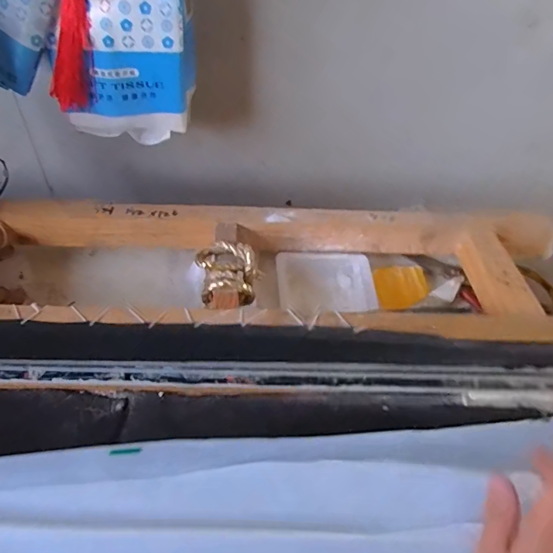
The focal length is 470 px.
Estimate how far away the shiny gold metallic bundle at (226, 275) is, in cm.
45.0
